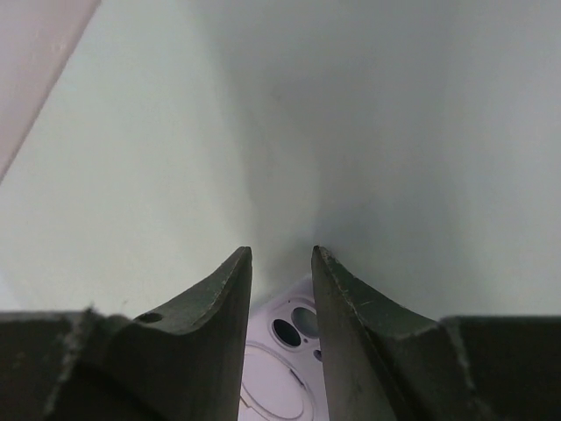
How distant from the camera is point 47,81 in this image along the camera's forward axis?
199 millimetres

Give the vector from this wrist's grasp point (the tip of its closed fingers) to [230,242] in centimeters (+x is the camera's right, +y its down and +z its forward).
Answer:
(-2.5, -0.2, 1.9)

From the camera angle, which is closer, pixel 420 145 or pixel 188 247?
pixel 420 145

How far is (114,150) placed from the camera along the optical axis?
0.194 metres

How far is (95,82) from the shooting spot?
0.180 m

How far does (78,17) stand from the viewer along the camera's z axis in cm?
16.5

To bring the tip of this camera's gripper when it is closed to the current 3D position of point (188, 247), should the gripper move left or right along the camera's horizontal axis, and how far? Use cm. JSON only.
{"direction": "left", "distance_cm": 5.2}

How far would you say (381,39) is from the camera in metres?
0.099

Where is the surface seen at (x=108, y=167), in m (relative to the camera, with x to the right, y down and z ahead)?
(-0.105, -0.027, 0.204)

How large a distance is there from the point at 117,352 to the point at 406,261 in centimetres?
10.3

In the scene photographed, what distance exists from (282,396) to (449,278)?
107 millimetres

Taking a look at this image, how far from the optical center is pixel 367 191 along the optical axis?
4.70 inches

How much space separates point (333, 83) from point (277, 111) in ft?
0.081

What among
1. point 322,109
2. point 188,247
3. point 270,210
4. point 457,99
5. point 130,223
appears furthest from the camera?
point 130,223

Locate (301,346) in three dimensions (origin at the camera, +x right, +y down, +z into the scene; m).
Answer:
(0.007, 0.060, 0.153)

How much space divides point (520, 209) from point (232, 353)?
9.0 centimetres

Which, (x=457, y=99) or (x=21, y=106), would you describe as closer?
(x=457, y=99)

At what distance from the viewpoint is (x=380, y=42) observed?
3.91 inches

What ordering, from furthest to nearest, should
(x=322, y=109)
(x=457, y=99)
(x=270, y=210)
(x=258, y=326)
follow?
(x=258, y=326)
(x=270, y=210)
(x=322, y=109)
(x=457, y=99)

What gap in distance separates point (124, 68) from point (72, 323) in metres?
0.163

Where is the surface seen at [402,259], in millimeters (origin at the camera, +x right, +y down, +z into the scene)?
(42, 16, 121)

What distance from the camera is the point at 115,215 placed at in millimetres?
221

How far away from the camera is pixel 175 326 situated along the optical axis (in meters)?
0.063

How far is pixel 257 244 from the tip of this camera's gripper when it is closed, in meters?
0.015

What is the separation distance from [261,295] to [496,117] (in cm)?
12.3

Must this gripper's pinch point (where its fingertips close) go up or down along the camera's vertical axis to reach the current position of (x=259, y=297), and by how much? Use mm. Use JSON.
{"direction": "down", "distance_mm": 25}

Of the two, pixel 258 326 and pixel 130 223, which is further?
pixel 130 223
